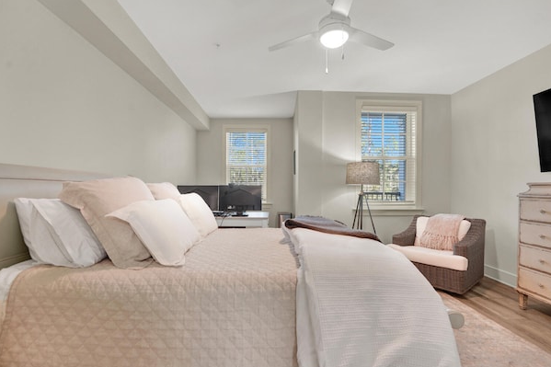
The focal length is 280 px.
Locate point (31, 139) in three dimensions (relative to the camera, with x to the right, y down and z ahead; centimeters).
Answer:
(-139, -25, 158)

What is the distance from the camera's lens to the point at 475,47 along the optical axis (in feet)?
9.16

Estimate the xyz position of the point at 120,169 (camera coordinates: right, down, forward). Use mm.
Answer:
(-1420, -126, 2544)

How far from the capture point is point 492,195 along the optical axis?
3.41m

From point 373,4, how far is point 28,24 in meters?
2.24

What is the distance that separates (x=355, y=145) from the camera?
4.10 metres

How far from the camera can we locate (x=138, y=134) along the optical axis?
2888 mm

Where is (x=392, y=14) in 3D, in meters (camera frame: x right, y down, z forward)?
(0.94, -1.36, 2.24)

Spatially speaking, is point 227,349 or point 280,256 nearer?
point 227,349

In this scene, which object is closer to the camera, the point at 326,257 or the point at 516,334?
the point at 326,257

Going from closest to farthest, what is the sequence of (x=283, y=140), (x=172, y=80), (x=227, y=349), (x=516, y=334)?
(x=227, y=349) → (x=516, y=334) → (x=172, y=80) → (x=283, y=140)

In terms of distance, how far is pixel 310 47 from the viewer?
2.76 metres

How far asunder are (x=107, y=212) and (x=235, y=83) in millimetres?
2709

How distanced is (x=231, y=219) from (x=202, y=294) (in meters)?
2.14

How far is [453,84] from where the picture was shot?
149 inches

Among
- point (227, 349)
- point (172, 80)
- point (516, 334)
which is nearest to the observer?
point (227, 349)

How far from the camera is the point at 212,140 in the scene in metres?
5.55

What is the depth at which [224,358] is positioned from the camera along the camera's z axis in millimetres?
1159

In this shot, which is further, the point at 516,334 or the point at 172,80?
the point at 172,80

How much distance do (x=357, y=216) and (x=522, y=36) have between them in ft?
8.57

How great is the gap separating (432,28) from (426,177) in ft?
7.63

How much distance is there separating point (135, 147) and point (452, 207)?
4316 millimetres

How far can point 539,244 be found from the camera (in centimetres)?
227
